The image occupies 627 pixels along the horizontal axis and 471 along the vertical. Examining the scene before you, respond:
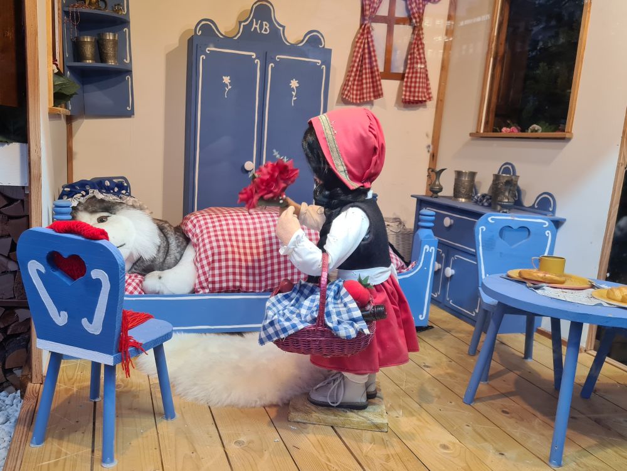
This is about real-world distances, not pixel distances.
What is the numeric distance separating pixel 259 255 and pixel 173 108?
1.84 meters

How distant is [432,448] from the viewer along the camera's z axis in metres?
1.90

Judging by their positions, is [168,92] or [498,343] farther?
[168,92]

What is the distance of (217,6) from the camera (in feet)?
12.9

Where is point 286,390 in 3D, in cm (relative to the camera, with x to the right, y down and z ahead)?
(-11, 62, 218)

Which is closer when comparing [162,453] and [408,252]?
[162,453]

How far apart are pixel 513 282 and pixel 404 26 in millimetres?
2787

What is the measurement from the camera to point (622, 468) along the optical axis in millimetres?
1849

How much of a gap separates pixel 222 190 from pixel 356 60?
143cm

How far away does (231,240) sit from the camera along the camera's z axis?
2666 millimetres

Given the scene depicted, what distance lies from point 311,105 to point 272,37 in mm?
558

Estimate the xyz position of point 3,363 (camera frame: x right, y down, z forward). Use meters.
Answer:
(-1.24, 0.51, 2.18)

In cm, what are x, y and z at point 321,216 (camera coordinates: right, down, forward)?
(3, -7, 212)

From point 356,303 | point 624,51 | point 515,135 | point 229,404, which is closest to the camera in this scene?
point 356,303

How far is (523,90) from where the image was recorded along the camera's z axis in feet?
11.6

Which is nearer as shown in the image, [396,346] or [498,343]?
[396,346]

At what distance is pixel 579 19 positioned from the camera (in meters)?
3.09

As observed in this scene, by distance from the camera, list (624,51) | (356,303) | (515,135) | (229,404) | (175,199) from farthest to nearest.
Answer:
(175,199) → (515,135) → (624,51) → (229,404) → (356,303)

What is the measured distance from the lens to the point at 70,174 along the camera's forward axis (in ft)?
12.4

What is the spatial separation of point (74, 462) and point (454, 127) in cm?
351

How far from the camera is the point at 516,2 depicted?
11.9 ft

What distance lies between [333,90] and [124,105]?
1.57 meters

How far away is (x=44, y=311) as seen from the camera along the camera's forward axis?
1627mm
